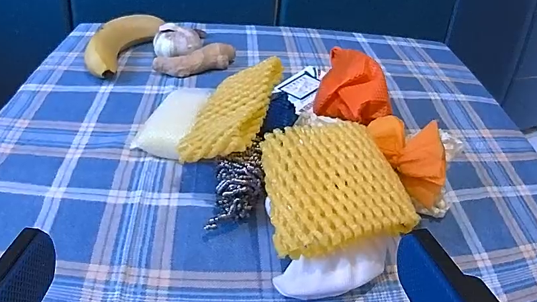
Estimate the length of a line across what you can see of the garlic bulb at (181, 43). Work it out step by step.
True size ≈ 5.3 cm
Edges: (154, 37), (199, 47)
Size in the image = sqrt((199 - 154)^2 + (47 - 37)^2) = 46 px
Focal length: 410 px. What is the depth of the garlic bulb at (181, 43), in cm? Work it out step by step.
Distance from the camera = focal length * true size / size in the image = 410 * 5.3 / 46 = 47.2 cm
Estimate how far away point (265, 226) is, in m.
0.27
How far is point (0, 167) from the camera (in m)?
0.30
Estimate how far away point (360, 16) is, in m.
0.81
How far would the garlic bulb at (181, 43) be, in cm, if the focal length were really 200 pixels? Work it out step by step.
Distance from the camera = focal length * true size / size in the image = 200 * 5.3 / 46 = 23.0 cm
